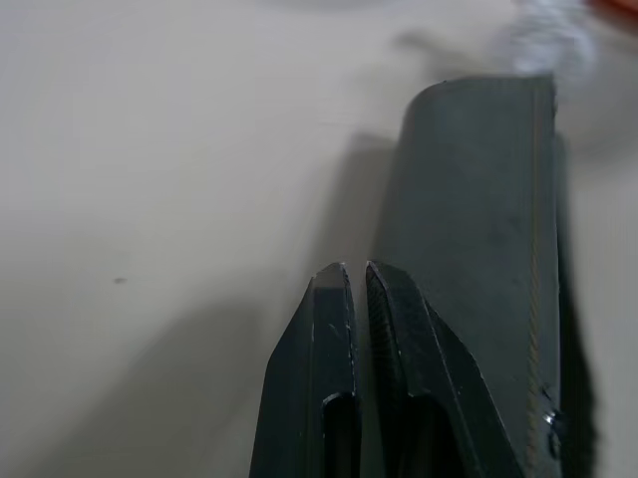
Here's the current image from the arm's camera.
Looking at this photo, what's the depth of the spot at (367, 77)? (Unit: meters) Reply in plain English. The spot at (367, 77) has a depth from the camera of 0.193 meters.
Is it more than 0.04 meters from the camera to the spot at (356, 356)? yes
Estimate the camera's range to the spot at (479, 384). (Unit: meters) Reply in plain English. The depth of the spot at (479, 384) is 0.062 meters.
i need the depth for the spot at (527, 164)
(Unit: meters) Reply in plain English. In this image, the depth of the spot at (527, 164) is roughly 0.128 meters.
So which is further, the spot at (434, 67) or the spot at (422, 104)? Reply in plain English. Of the spot at (434, 67) and the spot at (422, 104), the more remote from the camera is the spot at (434, 67).
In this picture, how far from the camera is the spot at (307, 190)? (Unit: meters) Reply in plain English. The photo places the spot at (307, 190) at a depth of 0.157 meters.
